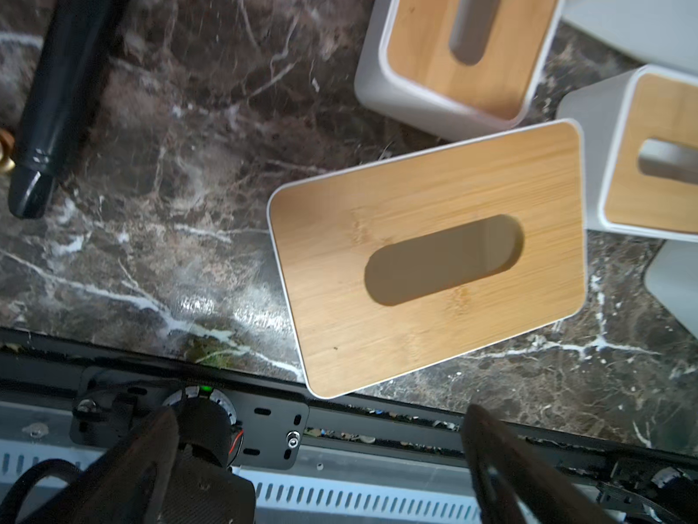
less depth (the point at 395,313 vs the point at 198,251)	point at 395,313
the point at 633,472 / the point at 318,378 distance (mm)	489
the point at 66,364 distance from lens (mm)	220
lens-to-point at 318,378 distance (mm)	182
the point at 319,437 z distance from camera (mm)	298
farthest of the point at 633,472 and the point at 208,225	point at 633,472
